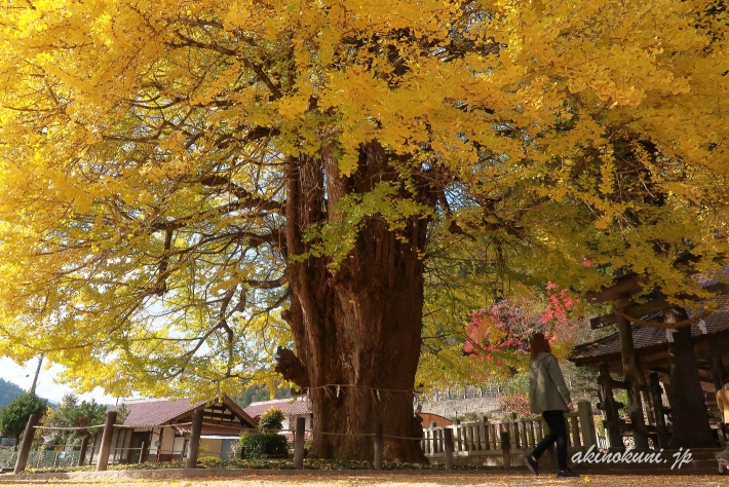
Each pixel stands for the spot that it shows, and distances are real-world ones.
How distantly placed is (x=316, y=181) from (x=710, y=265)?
524cm

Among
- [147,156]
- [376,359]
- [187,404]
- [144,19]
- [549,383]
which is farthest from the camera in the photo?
[187,404]

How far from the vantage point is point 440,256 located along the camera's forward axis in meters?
8.92

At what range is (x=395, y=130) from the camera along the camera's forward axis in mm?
3553

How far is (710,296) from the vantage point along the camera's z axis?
6207 mm

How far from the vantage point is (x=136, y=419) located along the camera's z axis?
22953 mm

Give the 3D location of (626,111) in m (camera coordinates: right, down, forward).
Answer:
(2.34, -1.17, 4.52)

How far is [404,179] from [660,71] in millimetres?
3826

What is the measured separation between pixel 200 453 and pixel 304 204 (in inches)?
571

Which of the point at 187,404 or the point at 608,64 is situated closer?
the point at 608,64

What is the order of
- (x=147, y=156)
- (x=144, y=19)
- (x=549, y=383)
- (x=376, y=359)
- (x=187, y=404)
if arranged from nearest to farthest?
(x=144, y=19) < (x=549, y=383) < (x=147, y=156) < (x=376, y=359) < (x=187, y=404)

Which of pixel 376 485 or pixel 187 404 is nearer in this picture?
pixel 376 485

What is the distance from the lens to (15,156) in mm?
4000

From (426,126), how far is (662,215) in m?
3.74

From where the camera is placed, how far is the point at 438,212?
8484 millimetres

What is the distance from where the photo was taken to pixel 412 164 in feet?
20.0

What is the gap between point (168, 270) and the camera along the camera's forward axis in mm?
8109

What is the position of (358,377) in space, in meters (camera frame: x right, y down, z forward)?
(-0.08, 1.92, 7.27)

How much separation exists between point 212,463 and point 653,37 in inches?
279

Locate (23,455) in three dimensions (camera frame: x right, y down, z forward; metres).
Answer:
(-5.41, 3.36, 8.04)

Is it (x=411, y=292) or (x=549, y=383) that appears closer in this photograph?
(x=549, y=383)

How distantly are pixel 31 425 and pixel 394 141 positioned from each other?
8.40 metres

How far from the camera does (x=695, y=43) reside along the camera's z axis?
4.35 m
